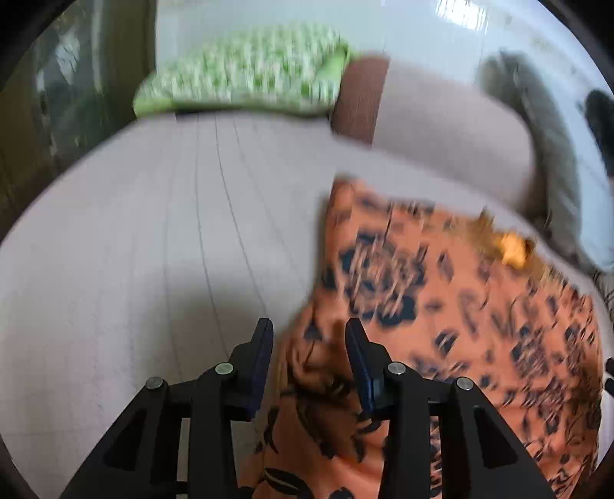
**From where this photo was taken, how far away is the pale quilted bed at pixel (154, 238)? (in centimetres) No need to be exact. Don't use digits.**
Eighteen centimetres

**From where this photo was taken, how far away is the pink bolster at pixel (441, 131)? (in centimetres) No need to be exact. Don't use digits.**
Thirty-five centimetres

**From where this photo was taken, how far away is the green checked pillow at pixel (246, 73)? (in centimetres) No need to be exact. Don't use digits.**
Thirty-six centimetres

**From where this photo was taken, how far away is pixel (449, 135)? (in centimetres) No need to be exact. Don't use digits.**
Thirty-five centimetres

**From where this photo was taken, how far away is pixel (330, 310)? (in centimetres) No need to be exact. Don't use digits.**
Fourteen centimetres

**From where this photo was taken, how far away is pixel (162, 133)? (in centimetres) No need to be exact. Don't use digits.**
Thirty-seven centimetres

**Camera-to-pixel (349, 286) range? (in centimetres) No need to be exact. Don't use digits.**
Fifteen centimetres

